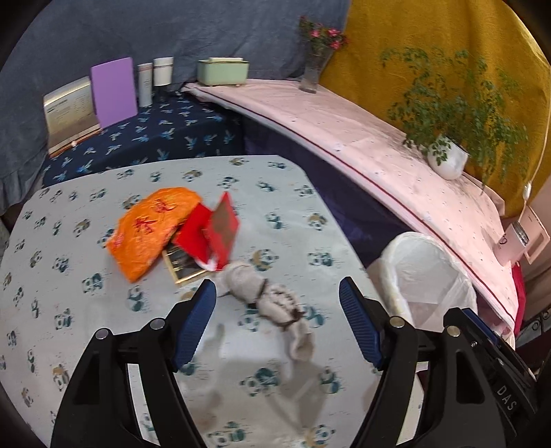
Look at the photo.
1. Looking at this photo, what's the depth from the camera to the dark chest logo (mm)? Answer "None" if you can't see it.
None
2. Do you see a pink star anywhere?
no
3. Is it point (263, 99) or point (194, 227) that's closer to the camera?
Closer: point (194, 227)
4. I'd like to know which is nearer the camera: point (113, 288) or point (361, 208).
point (113, 288)
